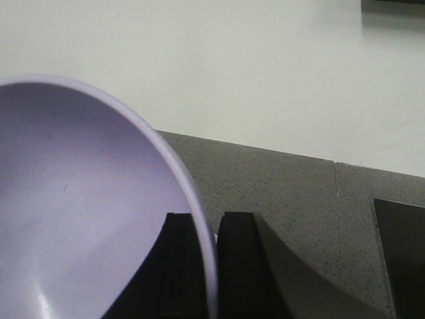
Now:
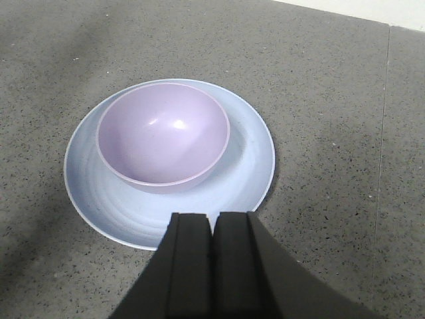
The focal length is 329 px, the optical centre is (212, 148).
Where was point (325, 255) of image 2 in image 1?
out of view
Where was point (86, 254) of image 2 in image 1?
out of view
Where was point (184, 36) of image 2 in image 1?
hidden
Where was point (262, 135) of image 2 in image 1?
hidden
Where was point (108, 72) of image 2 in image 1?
hidden
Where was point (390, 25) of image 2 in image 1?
[334, 162]
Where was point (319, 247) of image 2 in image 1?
out of view
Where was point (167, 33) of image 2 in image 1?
hidden
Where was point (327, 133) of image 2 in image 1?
hidden
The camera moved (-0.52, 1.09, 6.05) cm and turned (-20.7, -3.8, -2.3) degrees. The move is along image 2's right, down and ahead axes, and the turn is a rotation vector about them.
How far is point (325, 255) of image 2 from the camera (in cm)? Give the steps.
Same point in image 1: out of view, so can't triangulate
Depth by eye ≈ 32.0 cm
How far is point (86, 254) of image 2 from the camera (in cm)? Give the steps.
Same point in image 1: out of view, so can't triangulate
Depth by eye ≈ 31.9 cm
